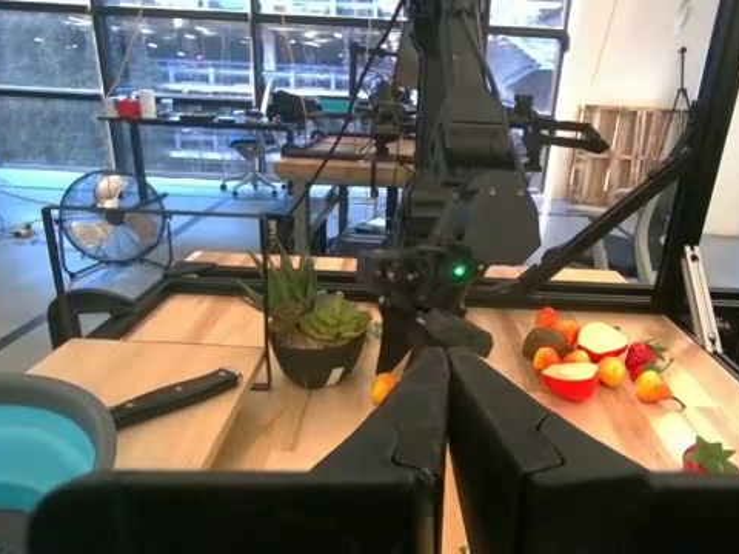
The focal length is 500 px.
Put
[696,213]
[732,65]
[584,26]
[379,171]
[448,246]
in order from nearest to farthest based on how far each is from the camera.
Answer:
[448,246], [732,65], [696,213], [379,171], [584,26]

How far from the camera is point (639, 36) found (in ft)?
11.733

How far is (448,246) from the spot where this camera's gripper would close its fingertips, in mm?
356

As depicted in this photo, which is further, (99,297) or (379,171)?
(379,171)

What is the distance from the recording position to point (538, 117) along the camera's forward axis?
6.243 ft

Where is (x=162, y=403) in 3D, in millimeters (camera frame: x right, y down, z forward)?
(-161, 100, 401)

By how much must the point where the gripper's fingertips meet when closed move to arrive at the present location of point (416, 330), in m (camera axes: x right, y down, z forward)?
(0.024, 0.027, 0.336)

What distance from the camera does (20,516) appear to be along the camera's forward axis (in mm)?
298

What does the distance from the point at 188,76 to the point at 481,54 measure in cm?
392.0

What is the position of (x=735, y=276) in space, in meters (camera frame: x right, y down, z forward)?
(2.327, -0.005, 2.983)

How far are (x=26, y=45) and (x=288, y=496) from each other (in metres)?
4.895

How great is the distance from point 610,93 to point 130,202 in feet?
11.499

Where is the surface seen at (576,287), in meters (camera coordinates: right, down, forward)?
(0.318, 0.015, 0.744)

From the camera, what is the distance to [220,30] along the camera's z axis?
12.360ft

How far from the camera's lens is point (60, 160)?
4112 mm

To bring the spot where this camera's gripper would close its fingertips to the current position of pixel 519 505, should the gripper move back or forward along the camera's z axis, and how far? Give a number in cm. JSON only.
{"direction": "back", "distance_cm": 5.0}

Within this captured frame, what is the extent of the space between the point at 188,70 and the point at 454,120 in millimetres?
3960

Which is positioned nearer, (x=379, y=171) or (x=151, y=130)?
(x=379, y=171)

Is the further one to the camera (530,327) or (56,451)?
(530,327)

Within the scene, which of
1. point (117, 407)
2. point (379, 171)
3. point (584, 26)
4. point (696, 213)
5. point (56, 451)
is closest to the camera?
point (56, 451)

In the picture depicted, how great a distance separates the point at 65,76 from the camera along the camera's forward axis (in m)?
3.914

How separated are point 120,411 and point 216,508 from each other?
402 millimetres

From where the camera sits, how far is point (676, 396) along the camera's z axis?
50.7 centimetres

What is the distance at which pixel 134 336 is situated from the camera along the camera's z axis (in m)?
0.617

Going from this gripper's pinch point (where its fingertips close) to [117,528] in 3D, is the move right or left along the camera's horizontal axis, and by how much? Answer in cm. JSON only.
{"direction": "left", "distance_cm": 3.6}

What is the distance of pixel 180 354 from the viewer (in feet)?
1.605

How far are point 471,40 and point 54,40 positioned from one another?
437.9 centimetres
